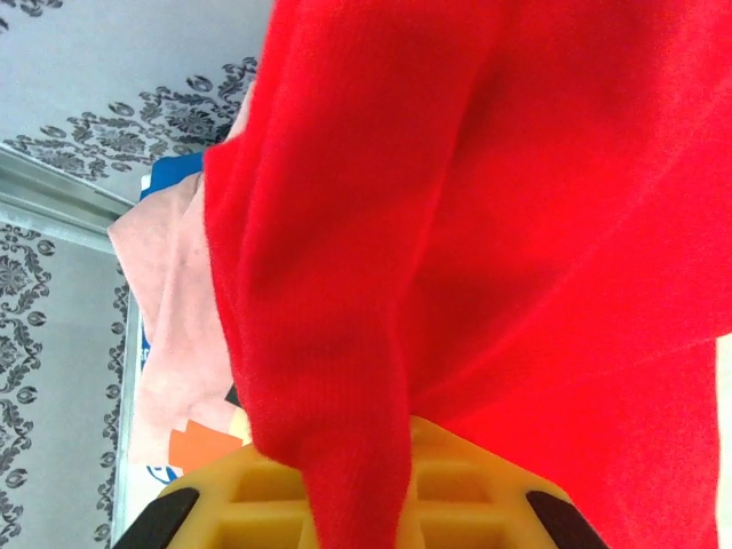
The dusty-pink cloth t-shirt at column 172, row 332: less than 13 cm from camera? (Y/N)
N.
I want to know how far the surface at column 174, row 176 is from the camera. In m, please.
Somewhere near 0.279 m.
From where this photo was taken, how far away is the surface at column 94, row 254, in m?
0.407 m or so.
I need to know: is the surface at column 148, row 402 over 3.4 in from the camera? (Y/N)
Y.
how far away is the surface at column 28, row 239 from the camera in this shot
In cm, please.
Roughly 35.3 cm from the viewpoint.
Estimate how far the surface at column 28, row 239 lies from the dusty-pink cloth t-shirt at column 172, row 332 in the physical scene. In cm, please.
About 24.1 cm.
